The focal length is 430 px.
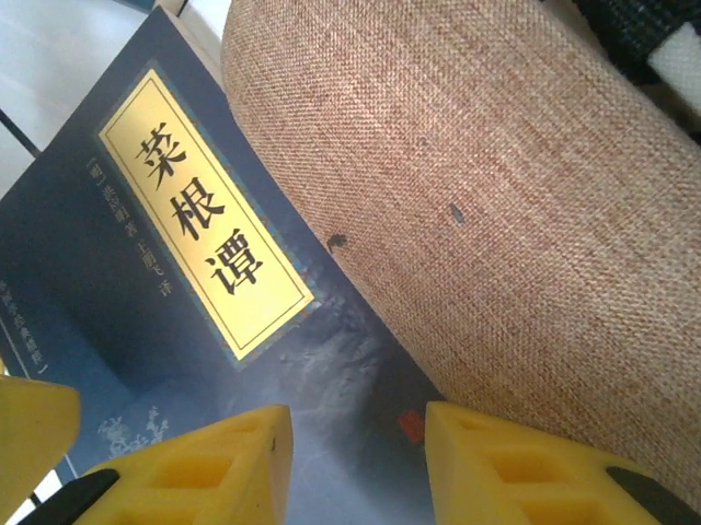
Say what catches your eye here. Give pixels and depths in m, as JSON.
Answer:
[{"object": "pencil case", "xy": [493, 197], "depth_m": 0.077}]

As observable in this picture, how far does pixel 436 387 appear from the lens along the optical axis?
96 millimetres

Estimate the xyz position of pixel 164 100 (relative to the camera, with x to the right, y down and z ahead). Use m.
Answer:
(-0.059, -0.053, 0.136)

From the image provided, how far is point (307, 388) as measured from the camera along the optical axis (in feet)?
0.380

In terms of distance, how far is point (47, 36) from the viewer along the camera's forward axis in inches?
6.53

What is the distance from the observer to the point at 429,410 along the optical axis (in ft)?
0.284

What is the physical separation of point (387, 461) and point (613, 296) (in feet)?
0.218

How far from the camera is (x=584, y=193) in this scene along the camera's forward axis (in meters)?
0.071

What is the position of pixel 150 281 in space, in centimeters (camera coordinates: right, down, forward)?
(-6.3, 0.5, 13.6)

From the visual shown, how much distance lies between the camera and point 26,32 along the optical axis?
170mm

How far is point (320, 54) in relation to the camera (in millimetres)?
88

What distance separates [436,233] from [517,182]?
1.7 cm

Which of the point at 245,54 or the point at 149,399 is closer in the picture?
the point at 245,54

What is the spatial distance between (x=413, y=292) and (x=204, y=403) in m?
0.076

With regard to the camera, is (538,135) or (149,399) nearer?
(538,135)

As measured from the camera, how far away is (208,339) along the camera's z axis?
0.419 ft

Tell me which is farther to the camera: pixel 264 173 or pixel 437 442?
pixel 264 173

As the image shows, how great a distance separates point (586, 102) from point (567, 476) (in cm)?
5.9
